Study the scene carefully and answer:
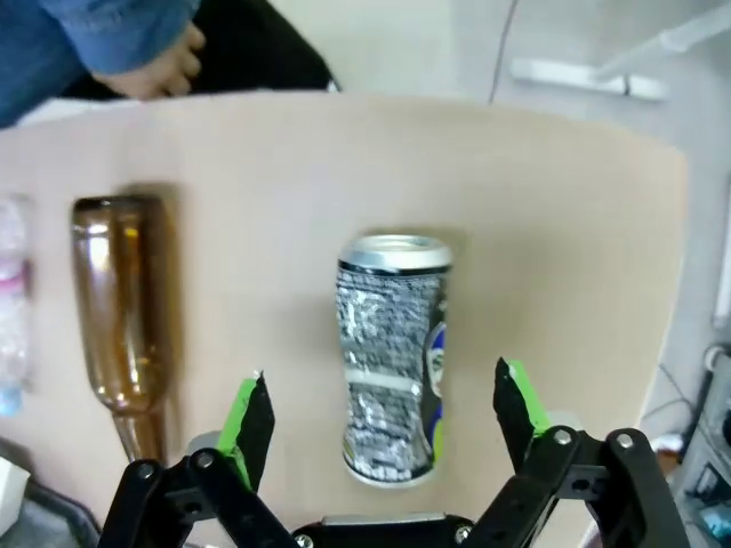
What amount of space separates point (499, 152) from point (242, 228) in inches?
5.19

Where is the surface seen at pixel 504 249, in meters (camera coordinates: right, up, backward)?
(0.070, 0.018, -0.192)

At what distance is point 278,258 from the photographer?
0.680ft

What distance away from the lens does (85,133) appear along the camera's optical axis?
208mm

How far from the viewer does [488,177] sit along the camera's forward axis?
18.5 cm

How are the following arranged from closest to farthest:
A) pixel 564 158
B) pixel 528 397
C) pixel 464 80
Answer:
pixel 528 397
pixel 564 158
pixel 464 80

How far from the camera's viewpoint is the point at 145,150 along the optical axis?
20.2 centimetres

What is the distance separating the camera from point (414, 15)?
84.0 centimetres

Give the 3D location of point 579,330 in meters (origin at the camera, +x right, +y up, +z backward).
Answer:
(0.114, -0.023, -0.195)

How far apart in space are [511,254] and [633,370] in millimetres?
102

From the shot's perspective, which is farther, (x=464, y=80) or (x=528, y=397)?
(x=464, y=80)

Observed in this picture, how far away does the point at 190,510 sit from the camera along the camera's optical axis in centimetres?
9.4

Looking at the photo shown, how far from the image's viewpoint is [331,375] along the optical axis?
0.715 ft

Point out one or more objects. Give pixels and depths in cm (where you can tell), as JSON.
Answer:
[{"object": "dark can", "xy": [388, 325]}, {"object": "table", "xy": [548, 228], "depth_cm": 18.6}]

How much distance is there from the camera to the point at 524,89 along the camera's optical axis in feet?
2.73

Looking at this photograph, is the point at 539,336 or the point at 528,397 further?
the point at 539,336

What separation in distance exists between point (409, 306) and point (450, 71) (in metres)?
0.88

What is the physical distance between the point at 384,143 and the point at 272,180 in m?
0.06
